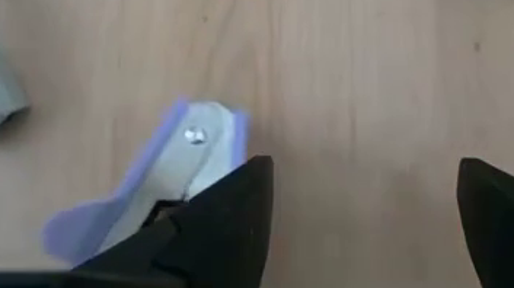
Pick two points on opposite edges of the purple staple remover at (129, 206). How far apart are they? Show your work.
Physical size ~ 5.8 cm
Opposite edges: (69, 263), (232, 111)
Size in pixels = sqrt((232 - 69)**2 + (263 - 111)**2) = 223 px
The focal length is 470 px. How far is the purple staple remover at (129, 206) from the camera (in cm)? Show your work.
Distance = focal length * physical size / size in pixels = 470 * 5.8 / 223 = 12.2 cm
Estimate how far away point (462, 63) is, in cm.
13.9
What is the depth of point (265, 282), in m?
0.13
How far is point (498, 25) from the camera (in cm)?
14.2
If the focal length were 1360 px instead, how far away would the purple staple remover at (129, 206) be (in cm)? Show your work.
Distance = focal length * physical size / size in pixels = 1360 * 5.8 / 223 = 35.4 cm
